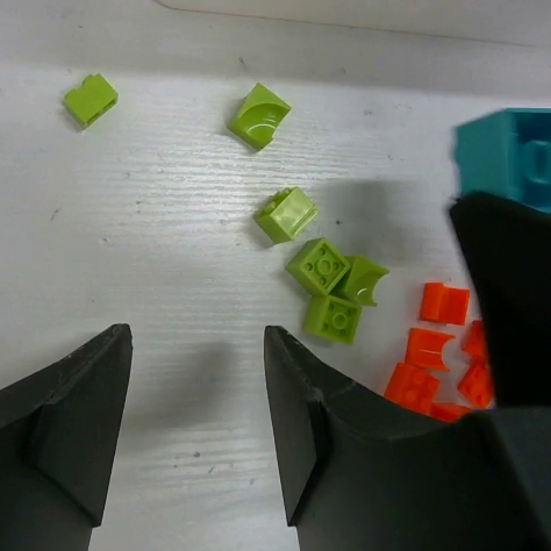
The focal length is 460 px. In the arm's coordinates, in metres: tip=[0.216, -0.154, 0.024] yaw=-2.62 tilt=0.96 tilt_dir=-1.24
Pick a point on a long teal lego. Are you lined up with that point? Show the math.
Long teal lego: pixel (516, 154)
Where the gripper would land, going straight down: (191, 331)
Gap right in the picture ~ 0.086 m
Gap up in the picture ~ 0.054 m
Picture right, in the arm's axes = (cos(yaw), sin(yaw)) = (cos(-2.62), sin(-2.62)) = (-0.867, -0.498)
Picture up, in the arm's axes = (-sin(yaw), cos(yaw)) = (0.498, -0.867)
Move = gap right * picture right + gap up * picture up = 0.086 * (-0.867, -0.498) + 0.054 * (0.498, -0.867) = (-0.048, -0.090) m
Goal = tip + move = (0.216, -0.154) + (-0.048, -0.090) = (0.168, -0.244) m
Length of the move = sqrt((-0.048)**2 + (-0.090)**2) = 0.102 m
Lined up (within 0.02 m)? 0.102 >= 0.02, so no
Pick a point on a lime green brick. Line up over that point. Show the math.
Lime green brick: pixel (290, 212)
Where the gripper would land, going straight down: (191, 331)
Gap right in the picture ~ 0.033 m
Gap up in the picture ~ 0.043 m
Picture right, in the arm's axes = (cos(yaw), sin(yaw)) = (cos(-2.62), sin(-2.62)) = (-0.867, -0.498)
Picture up, in the arm's axes = (-sin(yaw), cos(yaw)) = (0.498, -0.867)
Move = gap right * picture right + gap up * picture up = 0.033 * (-0.867, -0.498) + 0.043 * (0.498, -0.867) = (-0.007, -0.054) m
Goal = tip + move = (0.216, -0.154) + (-0.007, -0.054) = (0.209, -0.208) m
Length of the move = sqrt((-0.007)**2 + (-0.054)**2) = 0.054 m
Already lined up (within 0.02 m)? 0.054 >= 0.02, so no
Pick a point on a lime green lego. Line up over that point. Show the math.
Lime green lego: pixel (263, 109)
Where the gripper would land, going straight down: (191, 331)
Gap right in the picture ~ 0.024 m
Gap up in the picture ~ 0.081 m
Picture right, in the arm's axes = (cos(yaw), sin(yaw)) = (cos(-2.62), sin(-2.62)) = (-0.867, -0.498)
Picture up, in the arm's axes = (-sin(yaw), cos(yaw)) = (0.498, -0.867)
Move = gap right * picture right + gap up * picture up = 0.024 * (-0.867, -0.498) + 0.081 * (0.498, -0.867) = (0.020, -0.082) m
Goal = tip + move = (0.216, -0.154) + (0.020, -0.082) = (0.236, -0.236) m
Length of the move = sqrt(0.020**2 + (-0.082)**2) = 0.084 m
Already lined up (within 0.02 m)? 0.084 >= 0.02, so no
